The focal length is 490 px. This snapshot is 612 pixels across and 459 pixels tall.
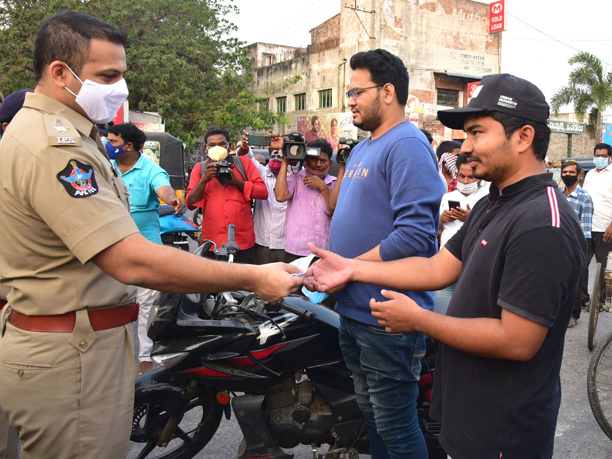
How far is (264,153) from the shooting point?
1320 cm

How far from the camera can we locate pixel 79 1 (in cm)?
1553

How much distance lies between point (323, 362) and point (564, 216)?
1.52 metres

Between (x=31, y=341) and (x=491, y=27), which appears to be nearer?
(x=31, y=341)

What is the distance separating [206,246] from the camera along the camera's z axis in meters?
2.78

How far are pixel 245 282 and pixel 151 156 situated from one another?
31.9ft

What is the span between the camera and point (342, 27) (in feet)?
77.3

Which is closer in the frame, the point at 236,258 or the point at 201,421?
the point at 201,421

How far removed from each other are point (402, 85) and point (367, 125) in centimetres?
26

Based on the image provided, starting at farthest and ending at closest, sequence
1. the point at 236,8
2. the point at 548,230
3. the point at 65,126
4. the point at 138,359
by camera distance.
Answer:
the point at 236,8 → the point at 138,359 → the point at 65,126 → the point at 548,230

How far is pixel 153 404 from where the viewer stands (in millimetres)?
2660

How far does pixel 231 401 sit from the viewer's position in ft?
8.58

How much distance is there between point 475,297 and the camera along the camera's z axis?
160 centimetres

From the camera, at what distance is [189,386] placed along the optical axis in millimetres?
2635

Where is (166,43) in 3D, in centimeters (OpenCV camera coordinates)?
(-476, -634, 1653)

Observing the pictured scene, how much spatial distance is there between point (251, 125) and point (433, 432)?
14.8 meters

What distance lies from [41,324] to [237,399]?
4.01 ft

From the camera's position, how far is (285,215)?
4.78 metres

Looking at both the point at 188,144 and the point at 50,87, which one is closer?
the point at 50,87

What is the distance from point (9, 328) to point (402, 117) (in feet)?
6.32

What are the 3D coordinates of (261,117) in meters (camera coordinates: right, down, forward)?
(-1.58, -3.95, 17.16)

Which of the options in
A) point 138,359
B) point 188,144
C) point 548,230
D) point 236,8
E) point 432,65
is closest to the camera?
point 548,230

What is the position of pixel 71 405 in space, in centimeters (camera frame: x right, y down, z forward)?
(-81, 60, 167)
